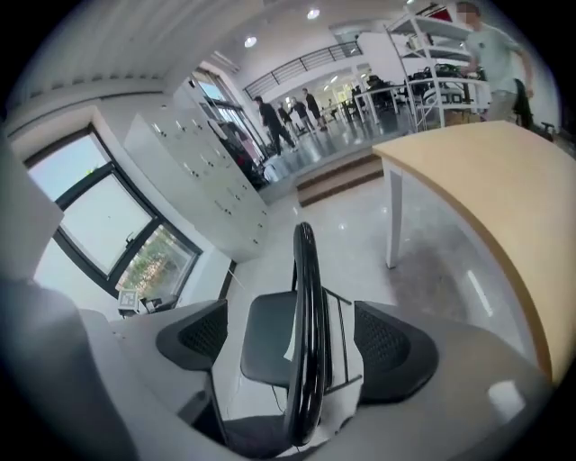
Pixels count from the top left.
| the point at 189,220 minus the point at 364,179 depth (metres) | -0.23 |
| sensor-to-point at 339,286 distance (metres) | 0.90 |
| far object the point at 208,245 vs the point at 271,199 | point at 271,199 |
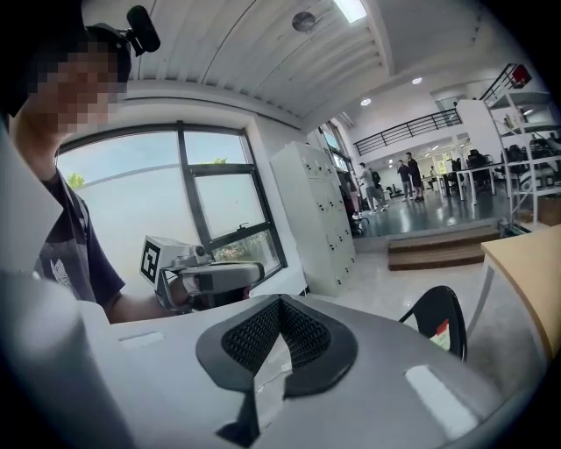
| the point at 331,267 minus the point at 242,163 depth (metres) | -0.32 |
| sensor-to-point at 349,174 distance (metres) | 2.60 |
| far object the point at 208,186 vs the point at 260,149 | point at 260,149 |
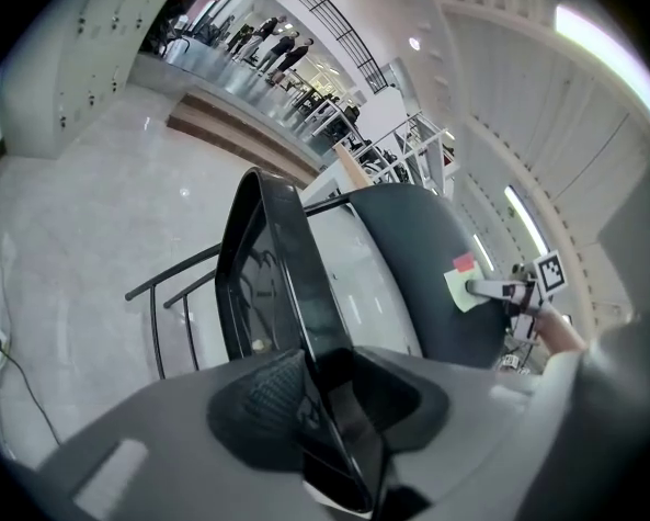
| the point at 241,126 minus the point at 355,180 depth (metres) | 0.86 |
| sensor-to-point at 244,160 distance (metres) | 1.32 |
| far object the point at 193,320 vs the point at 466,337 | point at 193,320 |
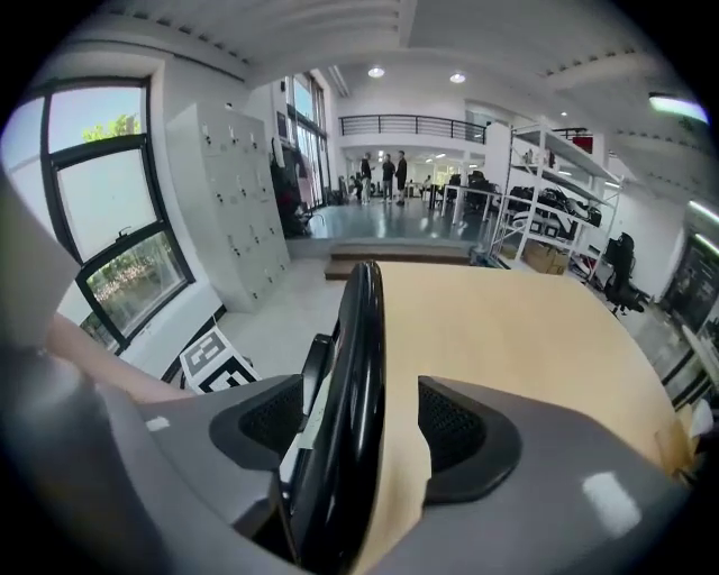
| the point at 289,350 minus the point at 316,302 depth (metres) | -0.45 |
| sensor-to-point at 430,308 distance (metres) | 0.39 |
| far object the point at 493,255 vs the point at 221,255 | point at 493,255 |
